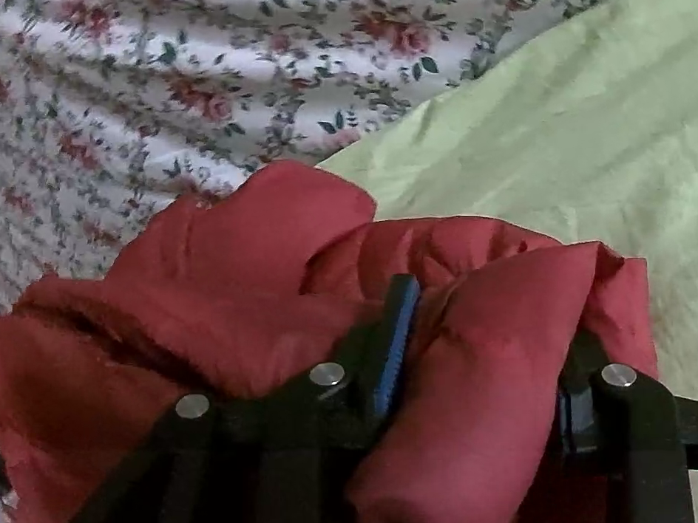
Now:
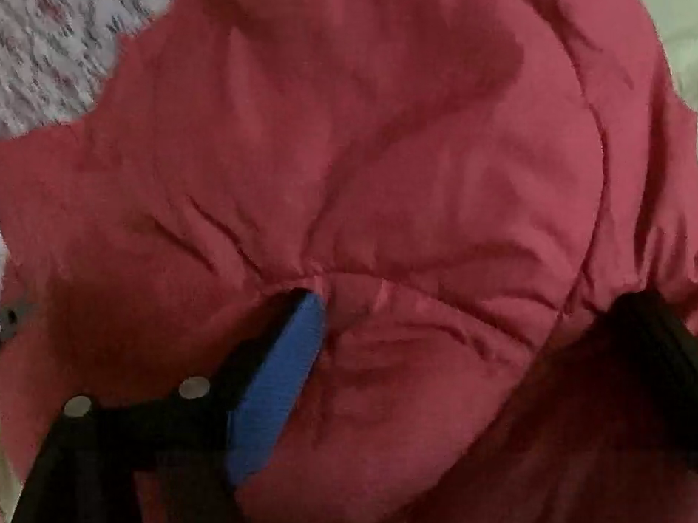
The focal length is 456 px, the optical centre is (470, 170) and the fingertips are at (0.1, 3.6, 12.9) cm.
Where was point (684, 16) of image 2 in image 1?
[616, 136]
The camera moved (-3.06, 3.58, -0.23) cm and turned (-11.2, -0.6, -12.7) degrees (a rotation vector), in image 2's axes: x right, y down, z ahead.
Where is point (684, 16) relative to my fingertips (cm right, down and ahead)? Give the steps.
Match in image 1: (616, 136)
Lens distortion: too large to triangulate
Depth by eye: about 21.0 cm
Right of the camera: about 11.2 cm
Down from the camera: about -8.1 cm
Offset = (right, down, depth) - fingertips = (11.2, -8.1, 21.0) - (0.1, 3.6, 12.9) = (11.1, -11.7, 8.1) cm
If I closed now, would that point be between the fingertips? no
